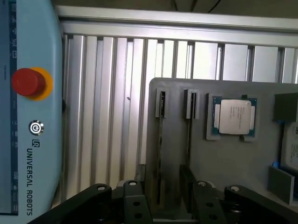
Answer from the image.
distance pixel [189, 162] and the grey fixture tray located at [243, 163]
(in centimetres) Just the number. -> 7.0
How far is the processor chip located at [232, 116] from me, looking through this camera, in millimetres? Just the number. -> 221
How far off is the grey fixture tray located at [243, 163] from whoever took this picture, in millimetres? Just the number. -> 237
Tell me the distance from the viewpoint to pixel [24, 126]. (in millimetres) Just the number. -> 205
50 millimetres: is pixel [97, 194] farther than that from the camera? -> yes
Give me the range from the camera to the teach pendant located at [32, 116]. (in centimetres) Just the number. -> 20.4
